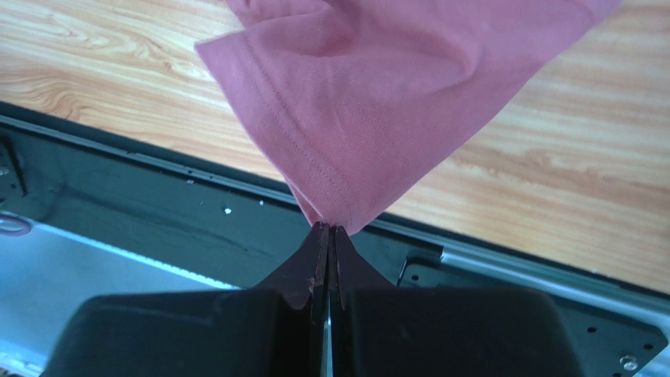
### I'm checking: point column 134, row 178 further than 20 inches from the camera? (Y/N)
N

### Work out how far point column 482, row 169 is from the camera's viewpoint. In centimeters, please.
Maybe 23.4 centimeters.

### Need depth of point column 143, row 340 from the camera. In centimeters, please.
Somewhere near 3.1 centimeters.

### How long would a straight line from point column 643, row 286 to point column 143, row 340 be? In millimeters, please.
About 332 millimeters.

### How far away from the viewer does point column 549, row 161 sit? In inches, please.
About 8.6 inches.

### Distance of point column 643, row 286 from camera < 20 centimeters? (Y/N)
N

